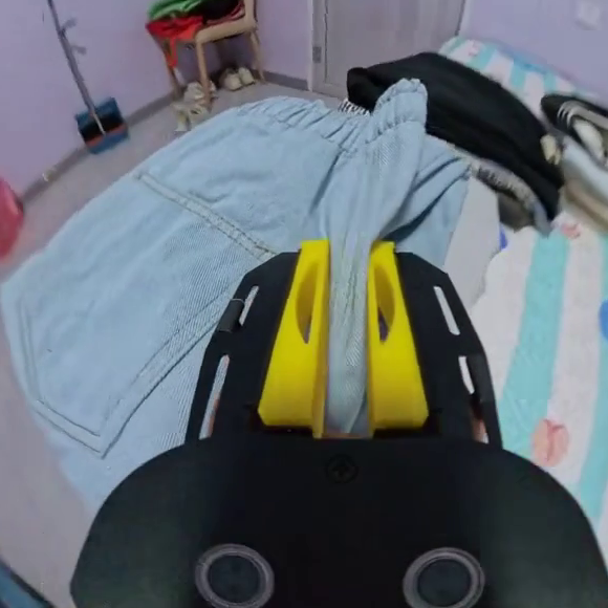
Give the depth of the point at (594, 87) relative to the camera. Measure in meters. Estimated at 0.677 m.
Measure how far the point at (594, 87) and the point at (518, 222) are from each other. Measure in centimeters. Approximately 138.3 cm.
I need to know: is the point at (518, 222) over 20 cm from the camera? Yes
